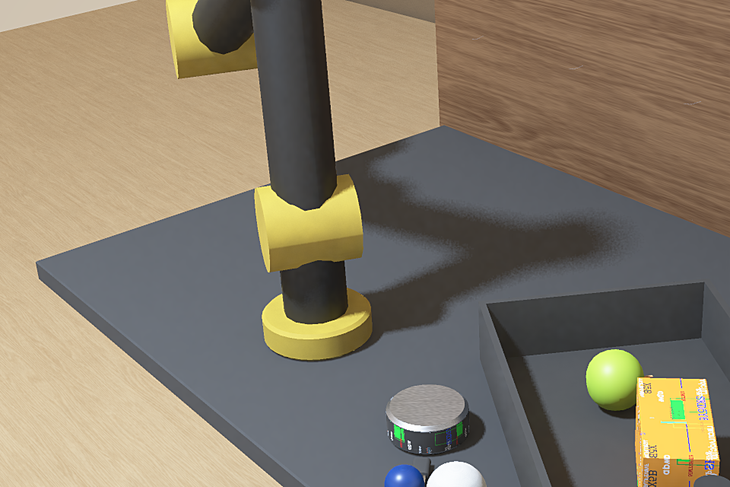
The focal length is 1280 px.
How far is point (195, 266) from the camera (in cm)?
170.6
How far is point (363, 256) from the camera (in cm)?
170.1
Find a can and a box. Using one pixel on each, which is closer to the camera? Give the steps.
Can: pixel (427, 419), depth ≈ 128.2 cm
Box: pixel (674, 432), depth ≈ 115.4 cm
Depths: 115.4 < 128.2
Closer to the camera: box
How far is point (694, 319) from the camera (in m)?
1.439
